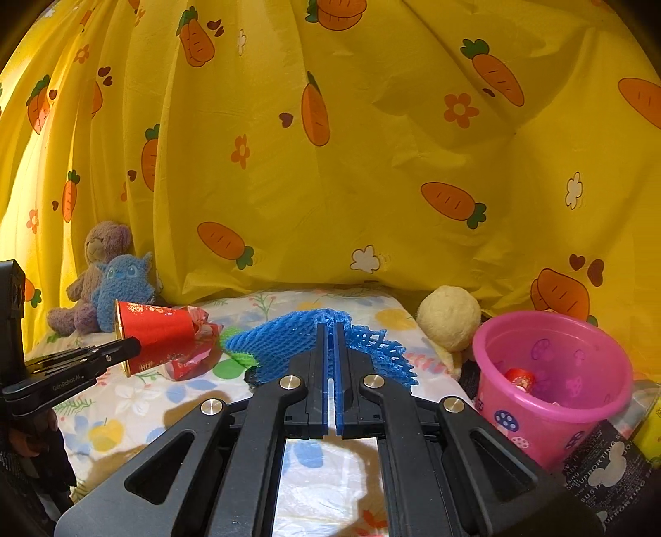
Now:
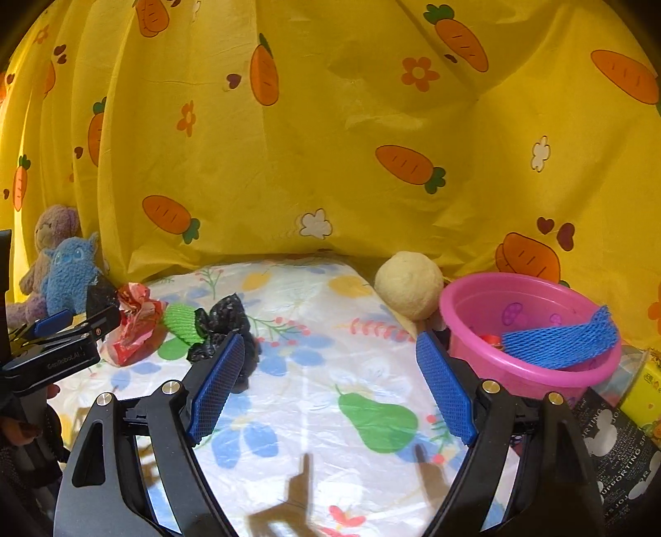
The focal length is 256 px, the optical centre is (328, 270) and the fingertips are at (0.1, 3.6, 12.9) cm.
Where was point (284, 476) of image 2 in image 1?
[327, 484]
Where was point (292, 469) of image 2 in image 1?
[335, 478]
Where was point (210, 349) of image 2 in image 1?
[266, 373]
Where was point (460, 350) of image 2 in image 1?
[486, 385]
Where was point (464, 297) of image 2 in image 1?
[496, 334]
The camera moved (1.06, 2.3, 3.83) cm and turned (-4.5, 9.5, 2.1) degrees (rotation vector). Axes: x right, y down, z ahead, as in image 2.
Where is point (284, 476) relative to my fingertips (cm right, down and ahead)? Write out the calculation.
In image 1: (327, 484)
Lens distortion: too large to triangulate
Estimated depth ≈ 15.2 cm
Right of the camera ≈ -3.5 cm
Down from the camera ≈ 16.4 cm
Offset = (right, down, depth) − fingertips = (-3.5, 16.4, 15.2) − (0.1, 3.6, 12.9) = (-3.6, 12.8, 2.3) cm
If I closed now, would that point be between the fingertips? no
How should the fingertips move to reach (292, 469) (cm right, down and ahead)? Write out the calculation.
In image 1: (335, 478)
Lens distortion: too large to triangulate
Estimated depth ≈ 16.0 cm
Right of the camera ≈ -2.9 cm
Down from the camera ≈ 16.1 cm
Offset = (right, down, depth) − fingertips = (-2.9, 16.1, 16.0) − (0.1, 3.6, 12.9) = (-3.0, 12.5, 3.1) cm
If I closed now, would that point be between the fingertips? no
